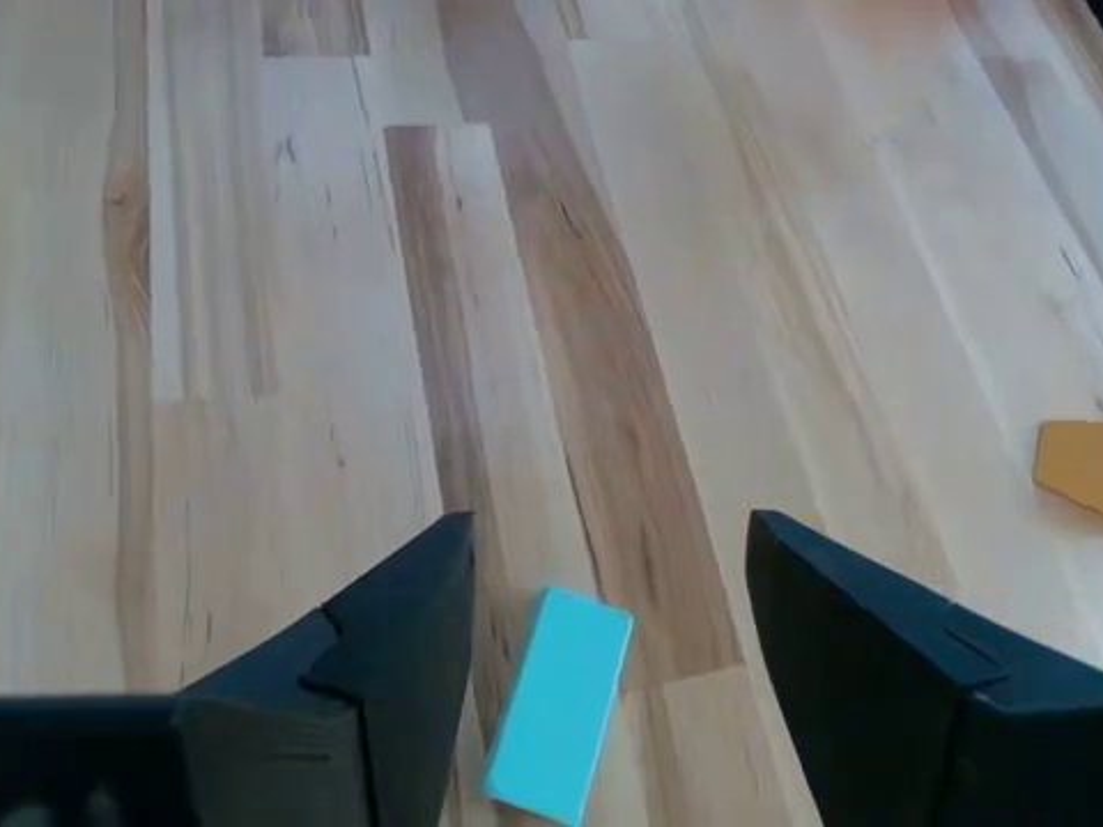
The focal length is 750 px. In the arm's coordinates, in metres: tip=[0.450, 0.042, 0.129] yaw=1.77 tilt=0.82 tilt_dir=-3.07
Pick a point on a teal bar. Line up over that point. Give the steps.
Teal bar: pixel (559, 674)
Going straight down, the gripper lands at: (528, 658)
Offset right in the picture ≈ 0.008 m
Offset up in the picture ≈ -0.005 m
Picture right, in the arm's axes = (cos(yaw), sin(yaw)) = (cos(1.77), sin(1.77)) = (-0.198, 0.980)
Picture up, in the arm's axes = (-sin(yaw), cos(yaw)) = (-0.980, -0.198)
Move = offset right * picture right + offset up * picture up = 0.008 * (-0.198, 0.980) + (-0.005) * (-0.980, -0.198) = (0.003, 0.009) m
Target = tip + move = (0.450, 0.042) + (0.003, 0.009) = (0.453, 0.051) m
Length of the move = sqrt(0.003^2 + 0.009^2) = 0.009 m
Lined up already (within 0.02 m)? 0.009 < 0.02, so yes
